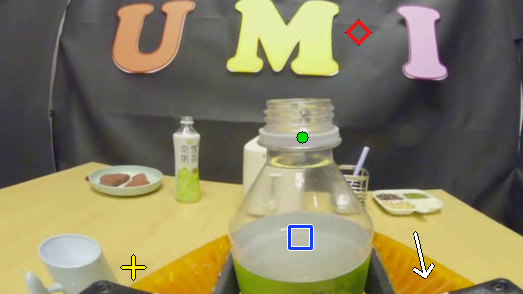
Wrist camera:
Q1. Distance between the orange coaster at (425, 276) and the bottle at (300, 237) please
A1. 6 cm.

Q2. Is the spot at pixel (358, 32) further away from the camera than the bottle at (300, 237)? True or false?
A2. True.

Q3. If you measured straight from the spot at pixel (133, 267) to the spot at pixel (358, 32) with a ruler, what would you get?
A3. 88 cm.

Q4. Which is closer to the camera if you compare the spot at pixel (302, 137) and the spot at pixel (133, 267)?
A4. The spot at pixel (302, 137).

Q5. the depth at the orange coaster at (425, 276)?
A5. 8 cm.

